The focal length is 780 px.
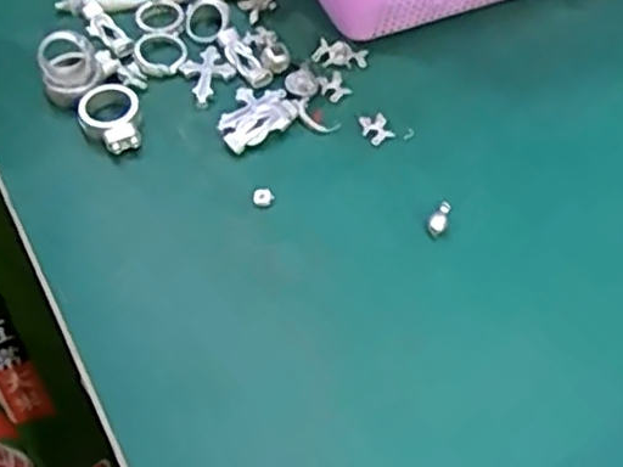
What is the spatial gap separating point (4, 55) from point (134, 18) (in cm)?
6.4

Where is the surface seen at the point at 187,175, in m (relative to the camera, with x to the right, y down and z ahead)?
(-0.052, -0.024, 0.323)

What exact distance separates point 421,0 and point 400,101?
46 millimetres

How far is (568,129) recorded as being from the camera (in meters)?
0.345

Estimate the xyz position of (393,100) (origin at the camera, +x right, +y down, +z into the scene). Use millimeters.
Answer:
(37, -59, 348)

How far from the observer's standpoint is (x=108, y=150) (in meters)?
0.325

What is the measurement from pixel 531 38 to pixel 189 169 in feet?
0.582

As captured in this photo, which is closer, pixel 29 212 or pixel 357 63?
pixel 29 212

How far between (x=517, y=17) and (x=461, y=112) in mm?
70

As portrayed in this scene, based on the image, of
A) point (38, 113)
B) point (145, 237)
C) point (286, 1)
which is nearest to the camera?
point (145, 237)

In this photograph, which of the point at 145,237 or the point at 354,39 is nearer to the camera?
the point at 145,237

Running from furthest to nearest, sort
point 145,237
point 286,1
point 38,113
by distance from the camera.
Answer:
point 286,1 > point 38,113 > point 145,237

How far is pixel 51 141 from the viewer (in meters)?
0.332

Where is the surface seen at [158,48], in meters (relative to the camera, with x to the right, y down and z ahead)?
(-0.072, -0.088, 0.363)

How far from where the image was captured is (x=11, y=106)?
0.348 metres

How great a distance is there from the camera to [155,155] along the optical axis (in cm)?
32.9

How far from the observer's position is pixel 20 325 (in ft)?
1.885

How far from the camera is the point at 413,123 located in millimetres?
341

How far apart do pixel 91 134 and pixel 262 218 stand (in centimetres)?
8.4

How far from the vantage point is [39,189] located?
1.050ft

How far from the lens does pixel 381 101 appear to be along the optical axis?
34.7 centimetres

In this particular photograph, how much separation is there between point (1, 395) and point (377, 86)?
1.374 feet

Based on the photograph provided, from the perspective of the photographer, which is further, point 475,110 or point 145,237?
point 475,110
